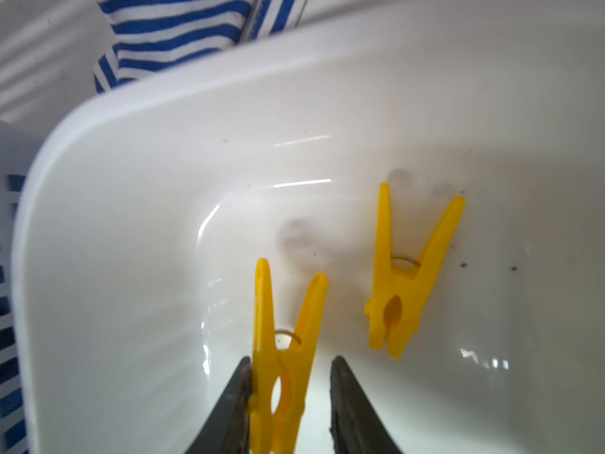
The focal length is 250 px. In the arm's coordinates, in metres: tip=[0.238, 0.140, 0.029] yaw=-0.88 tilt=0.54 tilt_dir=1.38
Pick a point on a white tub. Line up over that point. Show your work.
White tub: at (160, 157)
Where the gripper would land: (290, 369)
Error right in the image ≈ -0.033 m
Error up in the image ≈ 0.070 m
Image right, in the arm's axes = (cos(yaw), sin(yaw)) = (cos(-0.88), sin(-0.88)) = (0.637, -0.771)
Image up, in the arm's axes = (-sin(yaw), cos(yaw)) = (0.771, 0.637)
Move = error right × image right + error up × image up = -0.033 × (0.637, -0.771) + 0.070 × (0.771, 0.637) = (0.033, 0.070) m
Target = tip + move = (0.238, 0.140) + (0.033, 0.070) = (0.271, 0.210) m
Distance to move = √(0.033² + 0.070²) = 0.077 m
Lined up already (within 0.02 m)? 0.077 ≥ 0.02, so no
